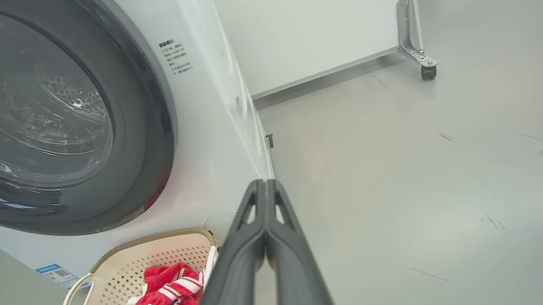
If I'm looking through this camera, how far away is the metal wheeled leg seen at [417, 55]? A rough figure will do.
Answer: 1009 millimetres.
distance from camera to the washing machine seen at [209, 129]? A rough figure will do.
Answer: 456 millimetres.
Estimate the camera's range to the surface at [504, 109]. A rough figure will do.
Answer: 747 millimetres.
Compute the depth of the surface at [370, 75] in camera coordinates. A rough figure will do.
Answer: 1134 millimetres.
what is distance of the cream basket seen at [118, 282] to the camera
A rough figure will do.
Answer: 558 millimetres.
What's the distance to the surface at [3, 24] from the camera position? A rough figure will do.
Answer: 346 millimetres.
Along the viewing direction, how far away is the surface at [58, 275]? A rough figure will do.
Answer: 604 millimetres.
